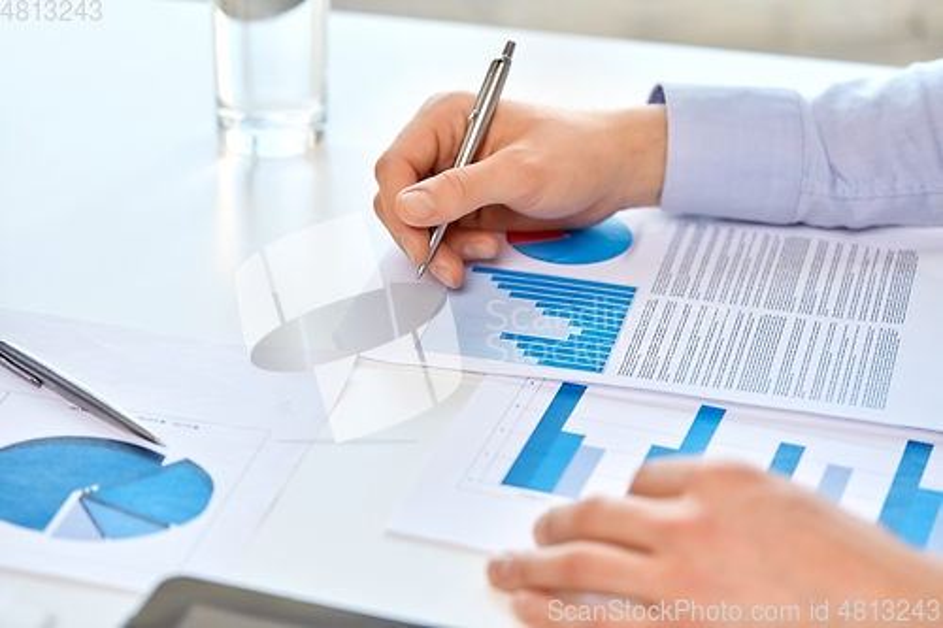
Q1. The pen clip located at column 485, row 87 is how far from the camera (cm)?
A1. 74.6 cm

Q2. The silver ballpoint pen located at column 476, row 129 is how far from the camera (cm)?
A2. 73.9 cm

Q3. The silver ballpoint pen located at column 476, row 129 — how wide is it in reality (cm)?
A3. 0.9 cm

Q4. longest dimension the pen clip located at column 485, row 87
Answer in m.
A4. 0.036 m

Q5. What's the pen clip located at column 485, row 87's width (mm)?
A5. 5 mm

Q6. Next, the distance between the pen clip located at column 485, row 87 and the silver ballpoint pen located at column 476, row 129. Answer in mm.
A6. 23 mm

